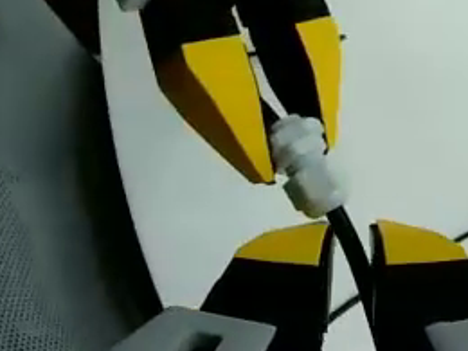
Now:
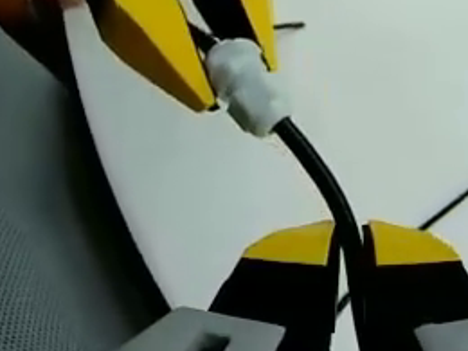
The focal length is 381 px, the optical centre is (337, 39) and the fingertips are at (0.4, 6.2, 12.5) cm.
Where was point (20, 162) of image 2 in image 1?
[32, 132]
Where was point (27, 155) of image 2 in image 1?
[40, 125]
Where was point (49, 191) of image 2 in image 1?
[57, 171]
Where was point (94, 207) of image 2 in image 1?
[100, 191]
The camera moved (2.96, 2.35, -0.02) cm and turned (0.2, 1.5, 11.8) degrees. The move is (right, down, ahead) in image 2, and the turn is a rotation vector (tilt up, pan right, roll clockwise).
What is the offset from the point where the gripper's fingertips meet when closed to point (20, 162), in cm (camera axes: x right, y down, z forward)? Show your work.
Same point in image 1: (32, 132)
Lens distortion: too large to triangulate
Depth by eye ≈ 20.6 cm
Right of the camera ≈ -24.4 cm
Down from the camera ≈ 9.5 cm
Offset = (right, down, depth) − fingertips = (-24.4, 9.5, 20.6) − (0.4, 6.2, 12.5) = (-24.8, 3.3, 8.1) cm
Between the fingers? no
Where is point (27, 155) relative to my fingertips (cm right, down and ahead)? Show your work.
Same point in image 1: (40, 125)
Lens distortion: too large to triangulate
Depth by eye ≈ 21.9 cm
Right of the camera ≈ -24.7 cm
Down from the camera ≈ 9.3 cm
Offset = (right, down, depth) − fingertips = (-24.7, 9.3, 21.9) − (0.4, 6.2, 12.5) = (-25.1, 3.1, 9.4) cm
Between the fingers? no
